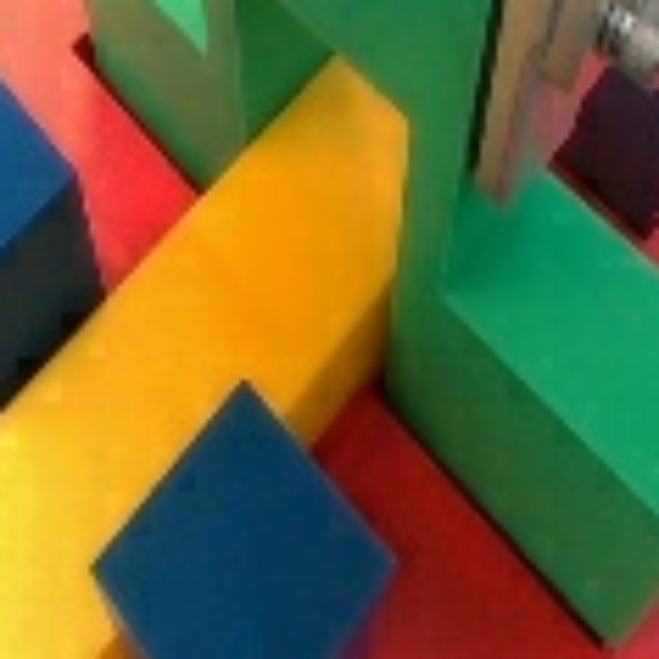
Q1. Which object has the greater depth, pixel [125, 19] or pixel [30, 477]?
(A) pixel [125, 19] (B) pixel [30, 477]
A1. (A) pixel [125, 19]

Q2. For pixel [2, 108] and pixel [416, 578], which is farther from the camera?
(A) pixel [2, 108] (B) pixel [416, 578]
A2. (B) pixel [416, 578]

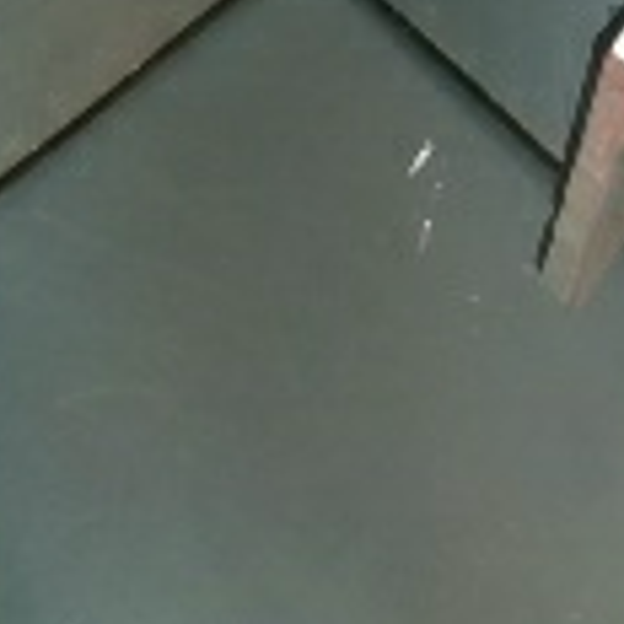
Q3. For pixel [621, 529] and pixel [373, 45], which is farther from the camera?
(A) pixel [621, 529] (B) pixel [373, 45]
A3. (B) pixel [373, 45]

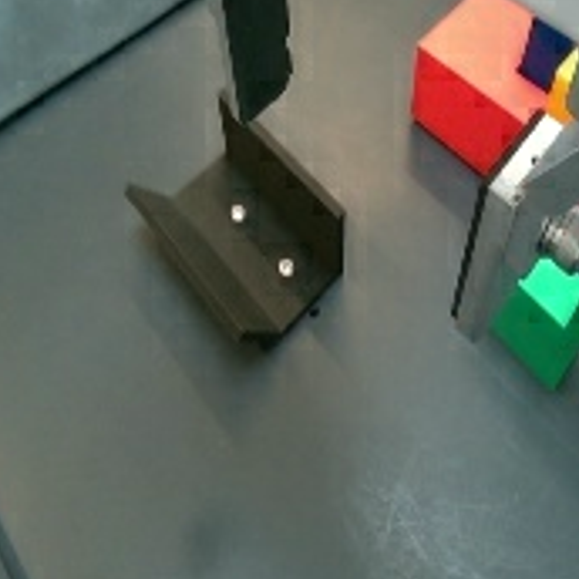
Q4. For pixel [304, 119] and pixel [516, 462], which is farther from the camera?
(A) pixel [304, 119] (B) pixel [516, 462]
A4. (A) pixel [304, 119]

